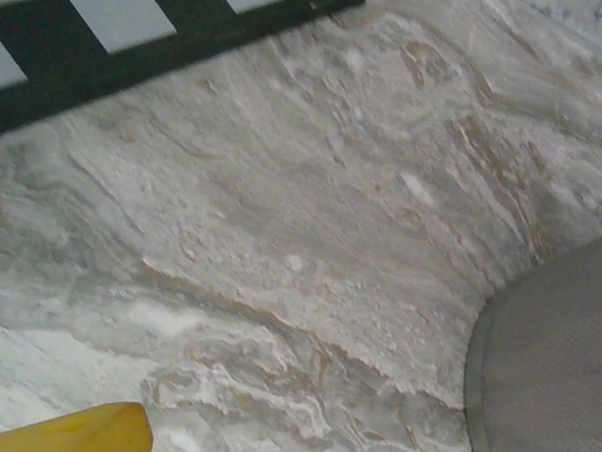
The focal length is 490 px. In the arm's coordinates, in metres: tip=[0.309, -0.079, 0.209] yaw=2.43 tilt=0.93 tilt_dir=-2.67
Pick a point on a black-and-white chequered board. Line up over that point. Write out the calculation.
Black-and-white chequered board: pixel (71, 23)
Where the gripper would land: (210, 438)
Gap right in the picture ≈ -0.101 m
Gap up in the picture ≈ 0.193 m
Picture right, in the arm's axes = (cos(yaw), sin(yaw)) = (cos(2.43), sin(2.43)) = (-0.757, 0.653)
Picture up, in the arm's axes = (-sin(yaw), cos(yaw)) = (-0.653, -0.757)
Move = gap right · picture right + gap up · picture up = -0.101 · (-0.757, 0.653) + 0.193 · (-0.653, -0.757) = (-0.050, -0.212) m
Target = tip + move = (0.309, -0.079) + (-0.050, -0.212) = (0.259, -0.291) m
Distance to move = √((-0.050)² + (-0.212)²) = 0.218 m
Lined up before moving (within 0.02 m)? 0.218 ≥ 0.02, so no
